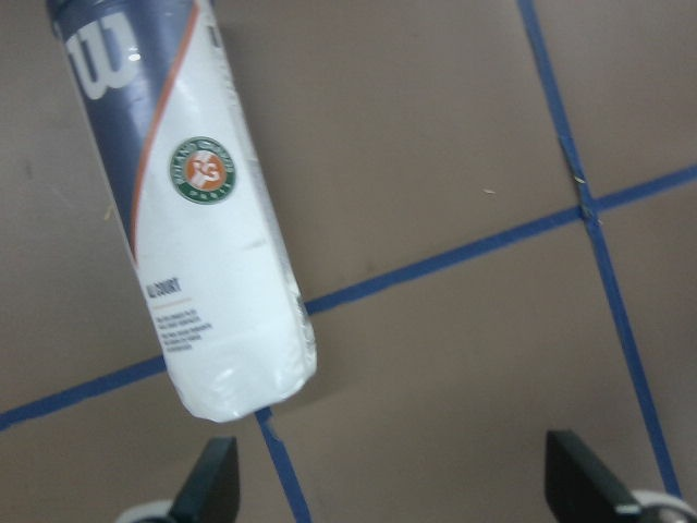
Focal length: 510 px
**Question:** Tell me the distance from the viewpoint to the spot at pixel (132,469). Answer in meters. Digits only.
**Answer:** 0.294

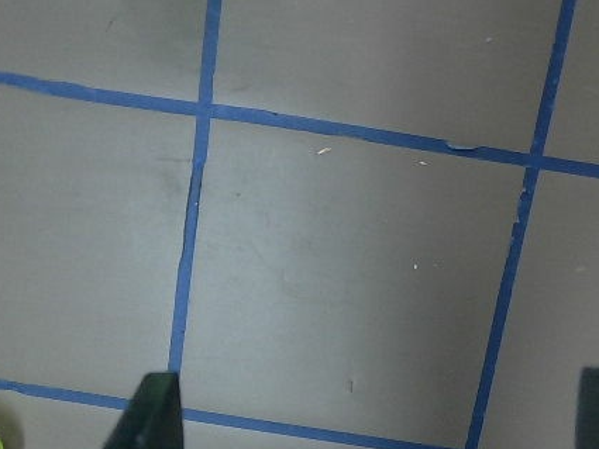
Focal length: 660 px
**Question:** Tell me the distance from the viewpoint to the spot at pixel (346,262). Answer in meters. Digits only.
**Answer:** 0.490

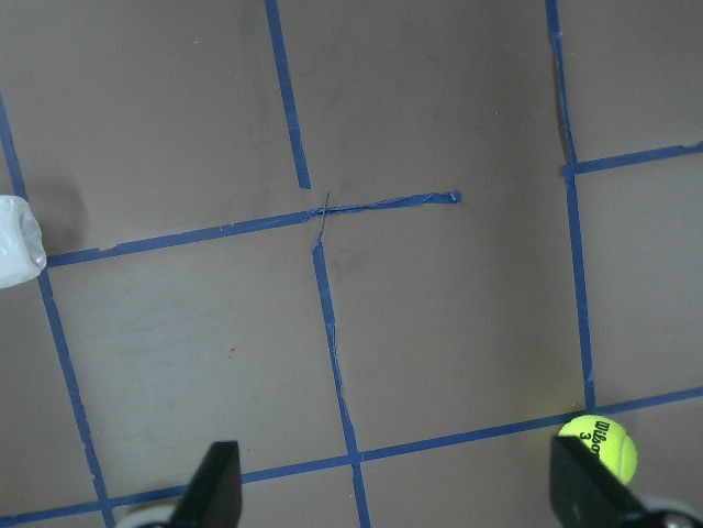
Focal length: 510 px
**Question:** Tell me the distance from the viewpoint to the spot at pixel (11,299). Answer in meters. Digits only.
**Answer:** 0.452

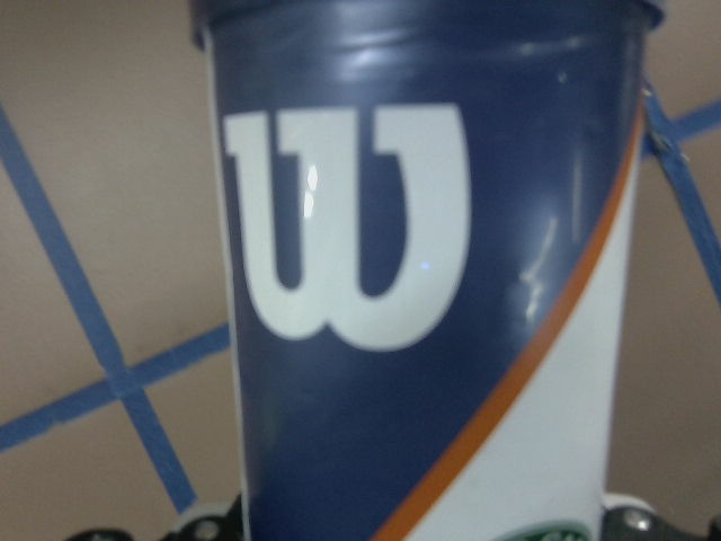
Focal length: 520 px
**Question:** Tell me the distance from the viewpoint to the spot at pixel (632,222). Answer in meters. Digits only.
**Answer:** 0.212

